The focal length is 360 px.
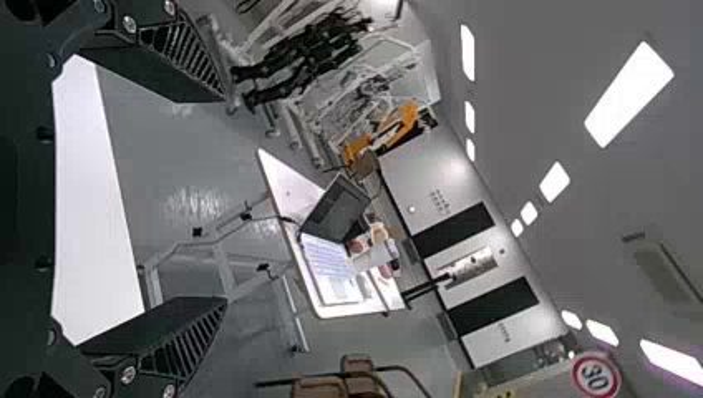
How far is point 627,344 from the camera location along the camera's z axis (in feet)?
17.41

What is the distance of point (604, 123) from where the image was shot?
298.7 cm

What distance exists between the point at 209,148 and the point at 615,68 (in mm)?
3022

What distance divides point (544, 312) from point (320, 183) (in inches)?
292.72

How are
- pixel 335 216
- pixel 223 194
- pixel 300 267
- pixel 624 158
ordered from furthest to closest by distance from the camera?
pixel 624 158, pixel 223 194, pixel 335 216, pixel 300 267

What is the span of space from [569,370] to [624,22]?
6543mm

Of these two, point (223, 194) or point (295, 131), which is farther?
point (295, 131)

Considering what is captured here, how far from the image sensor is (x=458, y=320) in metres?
9.40

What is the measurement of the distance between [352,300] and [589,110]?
316.9 centimetres

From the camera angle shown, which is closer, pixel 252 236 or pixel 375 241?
pixel 375 241

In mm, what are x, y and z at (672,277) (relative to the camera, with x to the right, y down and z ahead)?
(2816, 720, 3192)

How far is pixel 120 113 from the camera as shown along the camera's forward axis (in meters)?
1.83

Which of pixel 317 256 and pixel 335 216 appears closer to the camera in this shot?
pixel 317 256

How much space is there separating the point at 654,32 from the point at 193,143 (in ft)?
9.70

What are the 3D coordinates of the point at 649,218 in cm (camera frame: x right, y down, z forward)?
(262.7, 18.7, 321.0)

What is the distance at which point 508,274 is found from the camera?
920.5 cm

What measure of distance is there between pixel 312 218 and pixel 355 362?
0.98 meters

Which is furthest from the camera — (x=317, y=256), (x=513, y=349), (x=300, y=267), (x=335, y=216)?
(x=513, y=349)

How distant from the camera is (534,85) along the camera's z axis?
4.12 metres

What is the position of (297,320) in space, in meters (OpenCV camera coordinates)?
(-0.363, 0.754, 2.190)

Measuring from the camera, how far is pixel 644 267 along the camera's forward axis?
3.54m

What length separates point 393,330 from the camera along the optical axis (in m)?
4.54

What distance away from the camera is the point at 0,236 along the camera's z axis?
76 millimetres
